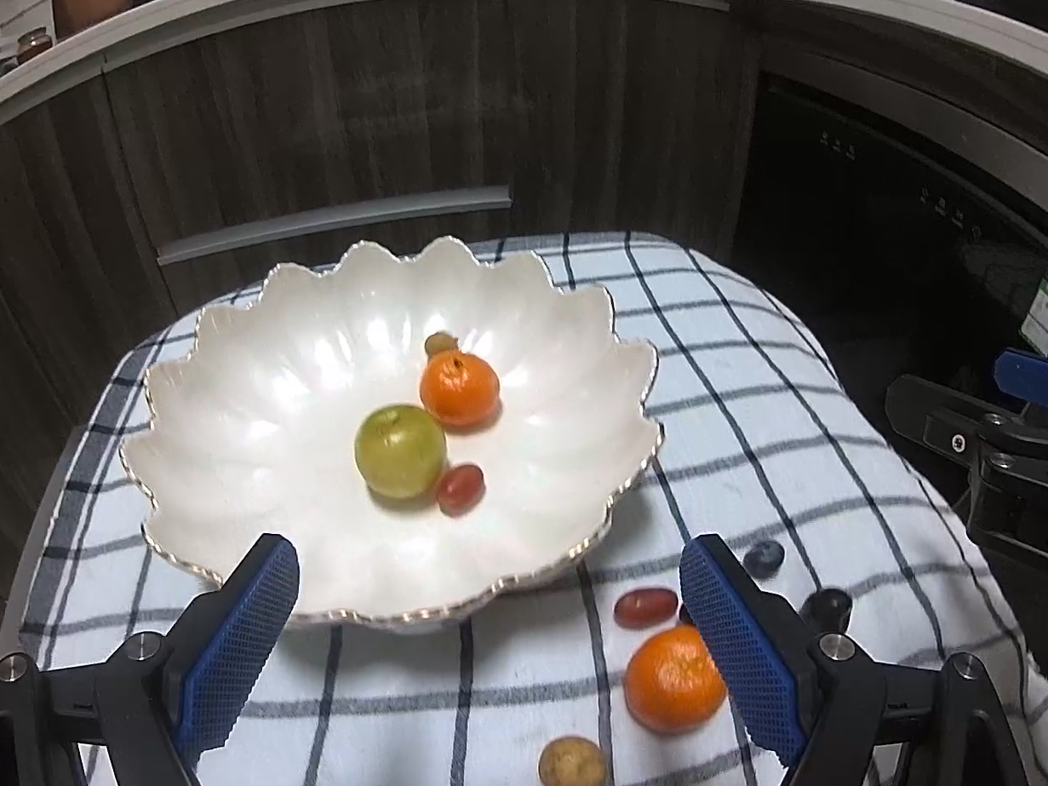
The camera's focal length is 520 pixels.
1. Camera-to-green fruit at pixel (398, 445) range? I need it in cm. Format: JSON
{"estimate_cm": 24.6}
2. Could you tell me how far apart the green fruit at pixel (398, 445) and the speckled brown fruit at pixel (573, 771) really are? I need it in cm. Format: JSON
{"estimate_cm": 16.4}
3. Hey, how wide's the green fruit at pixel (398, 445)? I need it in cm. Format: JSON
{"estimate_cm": 4.5}
